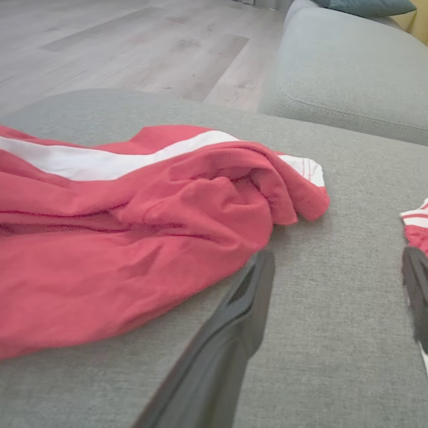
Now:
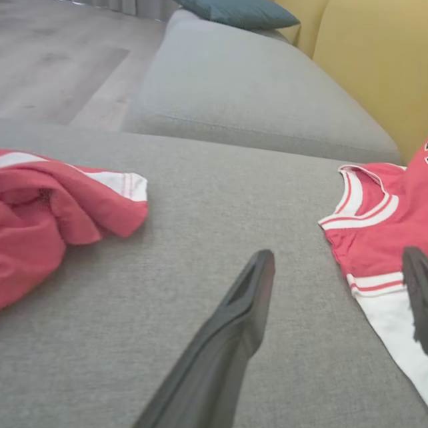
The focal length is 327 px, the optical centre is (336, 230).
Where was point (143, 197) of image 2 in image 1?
[321, 183]
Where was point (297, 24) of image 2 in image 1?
[413, 10]
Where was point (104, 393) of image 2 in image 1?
[314, 378]
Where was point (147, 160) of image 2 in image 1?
[306, 145]
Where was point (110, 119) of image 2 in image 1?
[232, 102]
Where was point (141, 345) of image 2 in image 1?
[339, 333]
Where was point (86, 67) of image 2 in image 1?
[212, 53]
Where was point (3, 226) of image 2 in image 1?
[229, 201]
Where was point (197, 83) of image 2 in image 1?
[329, 70]
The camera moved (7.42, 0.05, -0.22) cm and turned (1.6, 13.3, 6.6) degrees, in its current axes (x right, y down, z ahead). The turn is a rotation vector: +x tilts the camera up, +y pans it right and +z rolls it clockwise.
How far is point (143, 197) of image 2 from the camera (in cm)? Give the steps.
In image 1: (321, 183)
Lens distortion: small
Corrected for the turn = (321, 183) rotated by (-1.6, -13.3, -6.6) degrees = (238, 197)
Shift in x = 238 − 143 = 95 px
Pixels from centre = 238 − 336 = -98 px
Depth = (focal length × move right − pixels from centre × move ahead) / shift = (327 × 7.42 − (-98) × (-0.22)) / 95 = (2426.34 − 21.56) / 95 = 2404.78 / 95 = 25.3 cm
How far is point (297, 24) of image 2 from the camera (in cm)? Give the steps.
In image 1: (413, 10)
Lens distortion: too large to triangulate
Depth ≈ 163.4 cm
